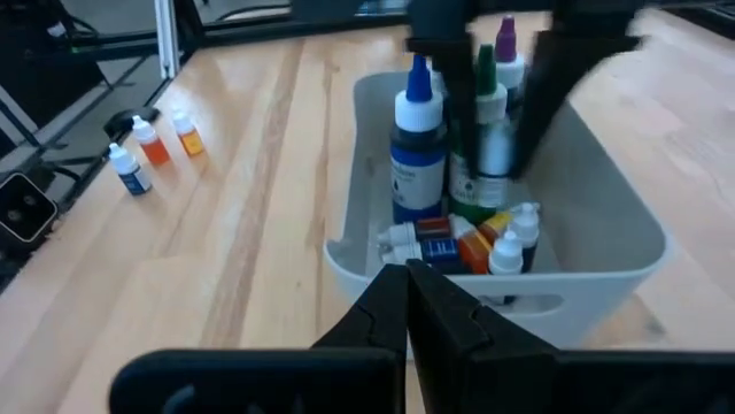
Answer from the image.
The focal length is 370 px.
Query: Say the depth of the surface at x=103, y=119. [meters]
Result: 2.305 m
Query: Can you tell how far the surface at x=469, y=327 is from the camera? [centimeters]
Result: 6.6 cm
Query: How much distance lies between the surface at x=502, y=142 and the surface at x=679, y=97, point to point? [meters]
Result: 0.320 m
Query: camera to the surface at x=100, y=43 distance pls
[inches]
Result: 24.6 in
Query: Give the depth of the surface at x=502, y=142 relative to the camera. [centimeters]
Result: 17.7 cm
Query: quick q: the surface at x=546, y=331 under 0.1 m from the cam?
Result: Nope
